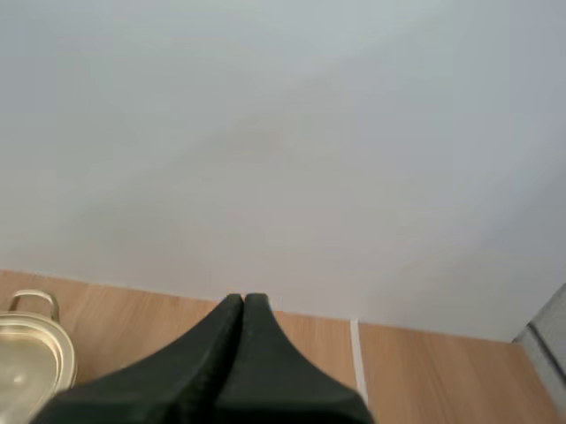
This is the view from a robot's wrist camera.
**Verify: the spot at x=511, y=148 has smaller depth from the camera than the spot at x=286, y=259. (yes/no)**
Yes.

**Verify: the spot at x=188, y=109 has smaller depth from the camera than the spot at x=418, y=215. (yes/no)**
Yes.

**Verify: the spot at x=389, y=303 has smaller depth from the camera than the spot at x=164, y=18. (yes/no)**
No.

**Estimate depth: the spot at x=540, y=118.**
0.339 metres.

